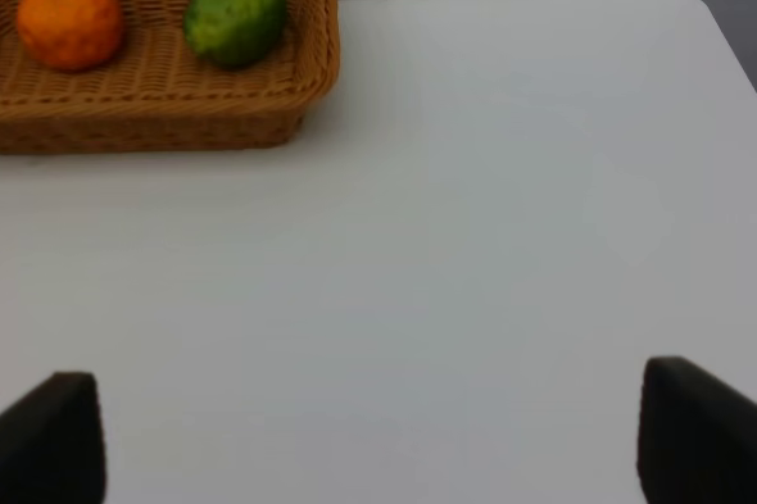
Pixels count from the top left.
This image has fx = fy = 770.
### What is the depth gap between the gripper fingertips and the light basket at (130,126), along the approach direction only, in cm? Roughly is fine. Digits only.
40

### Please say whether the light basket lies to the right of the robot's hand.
no

